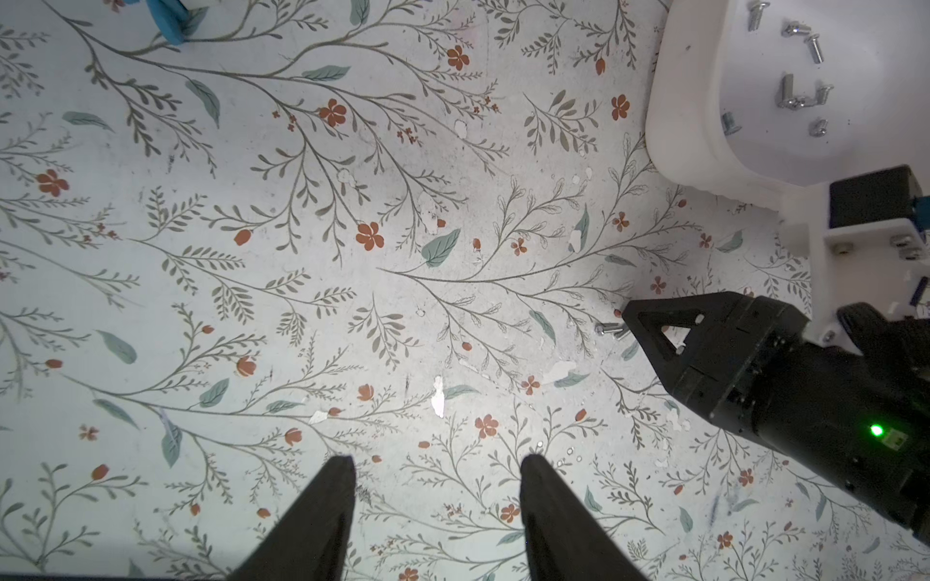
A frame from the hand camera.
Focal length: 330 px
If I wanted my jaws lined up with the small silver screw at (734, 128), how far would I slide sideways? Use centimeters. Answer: 23.0 cm to the right
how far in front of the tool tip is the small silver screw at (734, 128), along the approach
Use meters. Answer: 0.219 m
